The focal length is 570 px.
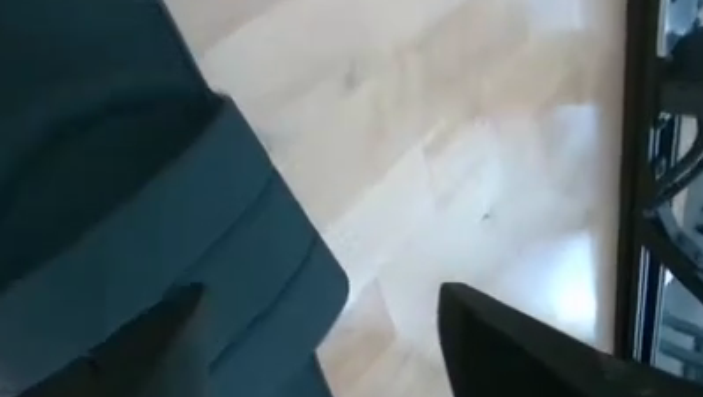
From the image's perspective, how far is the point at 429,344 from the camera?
0.349 meters

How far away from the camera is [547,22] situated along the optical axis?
0.354m

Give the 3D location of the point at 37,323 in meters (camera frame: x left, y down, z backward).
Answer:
(0.068, 0.027, -0.115)

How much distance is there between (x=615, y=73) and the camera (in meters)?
0.458

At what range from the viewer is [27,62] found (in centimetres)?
12.1

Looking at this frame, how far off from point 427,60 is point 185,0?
13.4 cm

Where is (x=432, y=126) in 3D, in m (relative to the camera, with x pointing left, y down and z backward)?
(-0.039, -0.036, -0.292)

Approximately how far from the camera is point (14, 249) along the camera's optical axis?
11.8 cm

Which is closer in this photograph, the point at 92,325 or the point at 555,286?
the point at 92,325

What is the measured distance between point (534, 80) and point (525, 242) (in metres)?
0.117

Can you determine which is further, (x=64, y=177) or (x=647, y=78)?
(x=647, y=78)

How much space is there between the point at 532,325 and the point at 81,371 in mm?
65

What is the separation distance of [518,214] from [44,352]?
0.330 metres

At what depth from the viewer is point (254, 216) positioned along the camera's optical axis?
14.4 centimetres

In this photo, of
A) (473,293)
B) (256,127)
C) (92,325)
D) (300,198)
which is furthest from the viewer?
(300,198)

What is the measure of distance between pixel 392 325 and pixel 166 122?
0.206 meters

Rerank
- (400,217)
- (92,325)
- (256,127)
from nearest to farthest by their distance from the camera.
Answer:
(92,325) → (256,127) → (400,217)

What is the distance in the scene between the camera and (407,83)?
0.878ft

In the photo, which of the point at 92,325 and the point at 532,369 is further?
the point at 92,325

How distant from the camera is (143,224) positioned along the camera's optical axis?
12.4cm

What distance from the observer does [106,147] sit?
0.130 m

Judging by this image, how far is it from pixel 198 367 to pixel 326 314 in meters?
0.077

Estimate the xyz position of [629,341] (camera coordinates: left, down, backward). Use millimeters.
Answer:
(-299, 156, -653)
